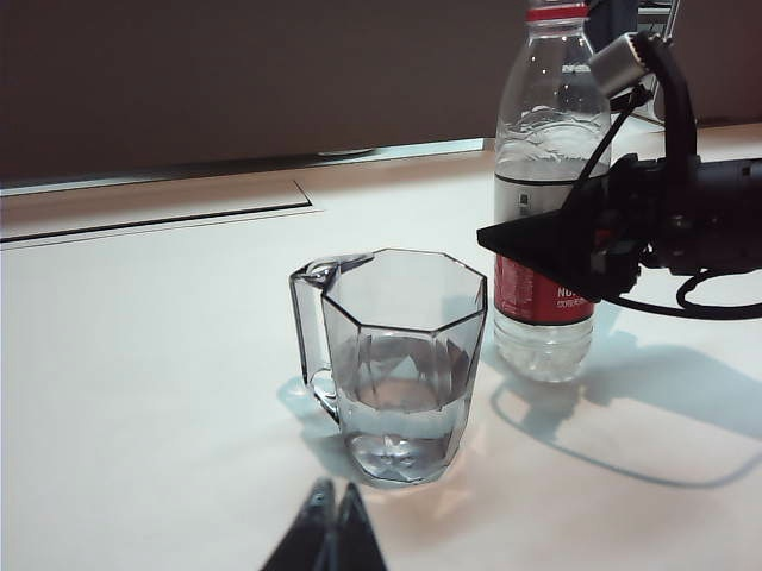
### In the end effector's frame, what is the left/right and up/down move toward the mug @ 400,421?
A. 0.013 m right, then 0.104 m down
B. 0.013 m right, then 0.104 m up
A

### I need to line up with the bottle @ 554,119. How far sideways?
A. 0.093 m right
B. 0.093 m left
A

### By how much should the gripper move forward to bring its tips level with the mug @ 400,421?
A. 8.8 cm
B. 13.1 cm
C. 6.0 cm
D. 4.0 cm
B

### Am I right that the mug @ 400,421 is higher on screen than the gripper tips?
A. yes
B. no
A

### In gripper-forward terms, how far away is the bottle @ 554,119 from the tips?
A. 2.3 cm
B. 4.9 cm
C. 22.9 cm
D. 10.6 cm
C

